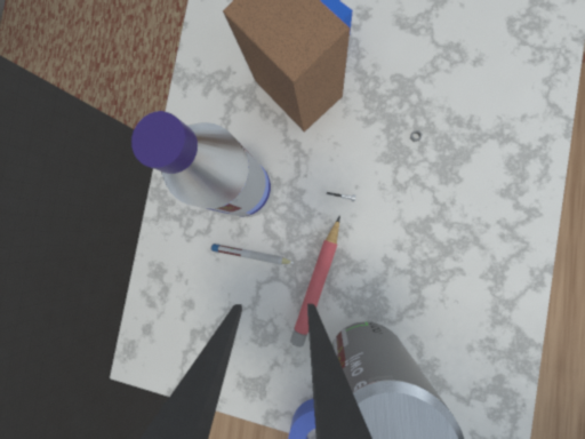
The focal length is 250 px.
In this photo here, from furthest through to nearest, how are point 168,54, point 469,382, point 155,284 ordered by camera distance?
point 168,54, point 155,284, point 469,382

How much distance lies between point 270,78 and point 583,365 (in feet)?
1.235

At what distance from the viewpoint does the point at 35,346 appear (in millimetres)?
460

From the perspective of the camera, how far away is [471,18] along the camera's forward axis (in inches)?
10.02

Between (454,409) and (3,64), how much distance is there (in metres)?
0.721

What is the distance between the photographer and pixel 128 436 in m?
0.728

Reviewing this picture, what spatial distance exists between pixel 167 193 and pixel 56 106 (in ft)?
1.193

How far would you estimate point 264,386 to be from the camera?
0.258 meters

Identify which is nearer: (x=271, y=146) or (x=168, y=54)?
(x=271, y=146)

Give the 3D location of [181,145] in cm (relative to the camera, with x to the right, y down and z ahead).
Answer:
(-5.7, -3.7, 12.8)

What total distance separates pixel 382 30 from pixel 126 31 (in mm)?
1635

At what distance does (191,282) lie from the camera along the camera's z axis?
27.7 centimetres

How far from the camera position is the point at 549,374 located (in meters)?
0.226

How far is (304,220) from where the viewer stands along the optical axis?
0.264 metres

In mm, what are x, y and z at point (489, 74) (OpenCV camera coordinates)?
(195, -143, 248)

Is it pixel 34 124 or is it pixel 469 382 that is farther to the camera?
pixel 34 124

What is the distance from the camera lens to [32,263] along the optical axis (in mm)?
439
